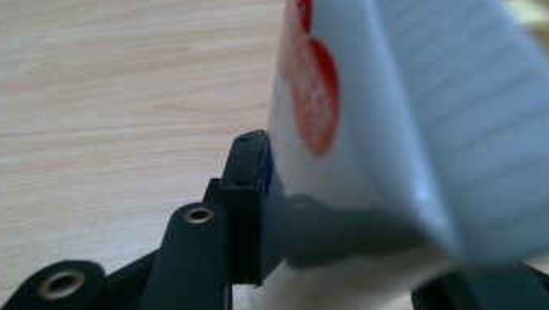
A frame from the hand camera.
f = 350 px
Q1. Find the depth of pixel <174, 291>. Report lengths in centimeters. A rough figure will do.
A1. Approx. 5 centimeters

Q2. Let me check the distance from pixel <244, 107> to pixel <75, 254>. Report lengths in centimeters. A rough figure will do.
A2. Approx. 12 centimeters

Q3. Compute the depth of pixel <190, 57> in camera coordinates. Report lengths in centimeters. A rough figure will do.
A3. Approx. 26 centimeters

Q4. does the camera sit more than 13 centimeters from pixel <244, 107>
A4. Yes

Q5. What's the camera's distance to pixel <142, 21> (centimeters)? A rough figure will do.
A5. Approx. 28 centimeters

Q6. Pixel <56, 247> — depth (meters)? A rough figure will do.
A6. Approx. 0.17 meters

